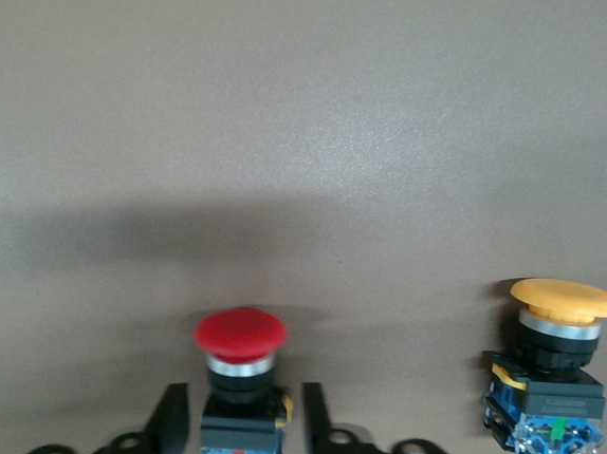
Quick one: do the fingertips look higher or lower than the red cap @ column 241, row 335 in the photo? lower
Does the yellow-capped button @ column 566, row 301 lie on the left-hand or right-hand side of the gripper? right
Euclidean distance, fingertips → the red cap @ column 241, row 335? about 0.028m
